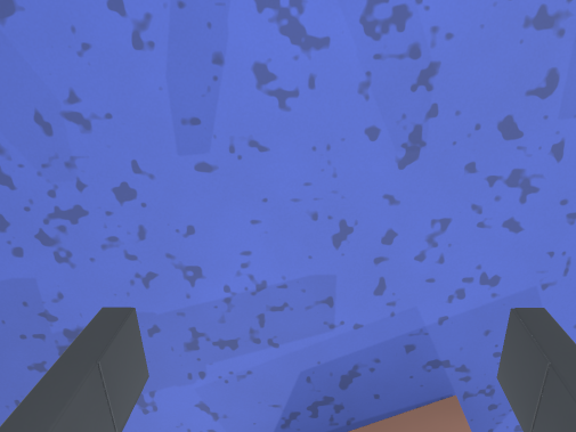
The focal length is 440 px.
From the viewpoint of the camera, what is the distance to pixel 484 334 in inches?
6.58

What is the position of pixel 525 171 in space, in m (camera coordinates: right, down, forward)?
(0.078, -0.015, 0.139)

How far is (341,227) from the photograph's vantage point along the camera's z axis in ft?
0.488

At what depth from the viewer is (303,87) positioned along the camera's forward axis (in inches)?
5.11

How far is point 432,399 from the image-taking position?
182 millimetres

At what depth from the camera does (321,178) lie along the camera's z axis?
0.464ft

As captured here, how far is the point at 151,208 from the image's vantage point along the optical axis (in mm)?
147

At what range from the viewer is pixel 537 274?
6.12 inches

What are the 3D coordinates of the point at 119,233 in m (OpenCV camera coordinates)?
(-0.057, 0.006, 0.151)

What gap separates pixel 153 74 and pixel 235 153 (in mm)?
32

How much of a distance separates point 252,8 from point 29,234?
10.4 cm

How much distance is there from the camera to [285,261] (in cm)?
15.5

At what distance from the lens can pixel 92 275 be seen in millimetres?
158

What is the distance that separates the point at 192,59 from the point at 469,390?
0.166m

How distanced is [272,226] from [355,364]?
6.9 cm

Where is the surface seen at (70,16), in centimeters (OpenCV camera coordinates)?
(-6.0, -5.5, 12.3)
